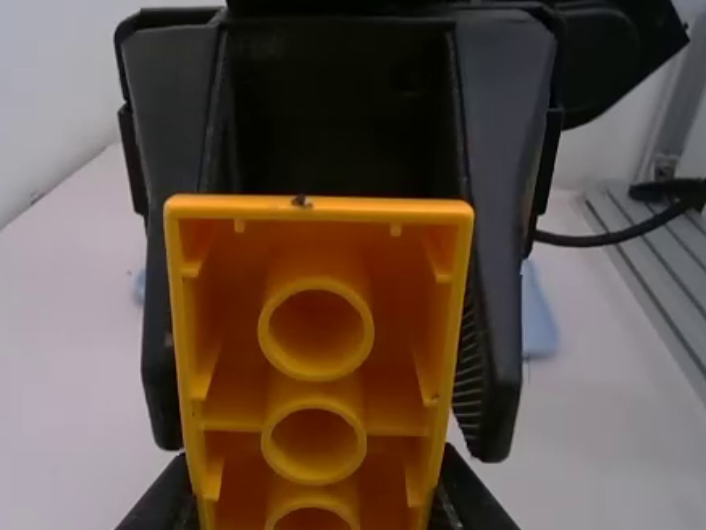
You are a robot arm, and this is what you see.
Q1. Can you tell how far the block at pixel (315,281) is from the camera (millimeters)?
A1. I'd estimate 74 mm.

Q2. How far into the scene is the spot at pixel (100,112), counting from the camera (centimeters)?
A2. Estimated at 86 cm.

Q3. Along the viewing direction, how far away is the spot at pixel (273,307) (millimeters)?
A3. Close to 74 mm.

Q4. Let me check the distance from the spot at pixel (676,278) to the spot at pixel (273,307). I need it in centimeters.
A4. 66 cm

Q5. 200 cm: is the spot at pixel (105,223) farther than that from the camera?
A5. no

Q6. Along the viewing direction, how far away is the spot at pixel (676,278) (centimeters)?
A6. Somewhere near 65 cm.

